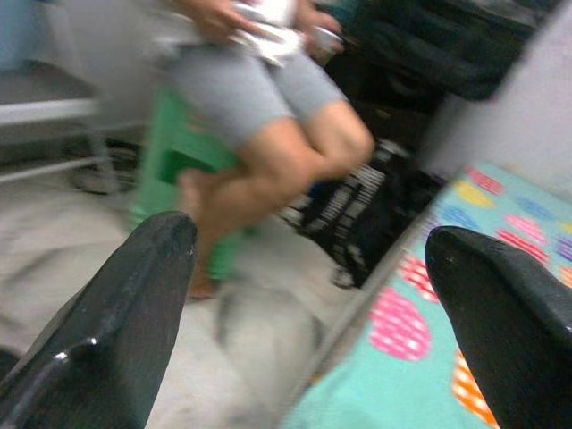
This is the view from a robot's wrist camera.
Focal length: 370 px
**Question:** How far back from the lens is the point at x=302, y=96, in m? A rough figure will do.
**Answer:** About 0.81 m from the camera.

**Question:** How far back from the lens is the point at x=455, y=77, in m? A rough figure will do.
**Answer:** About 1.00 m from the camera.

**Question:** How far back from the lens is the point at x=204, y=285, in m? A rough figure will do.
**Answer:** About 1.04 m from the camera.

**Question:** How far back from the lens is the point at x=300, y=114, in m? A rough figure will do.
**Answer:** About 0.83 m from the camera.

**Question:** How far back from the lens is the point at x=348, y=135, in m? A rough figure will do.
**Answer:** About 0.81 m from the camera.

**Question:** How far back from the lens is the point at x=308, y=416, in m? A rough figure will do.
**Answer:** About 0.36 m from the camera.

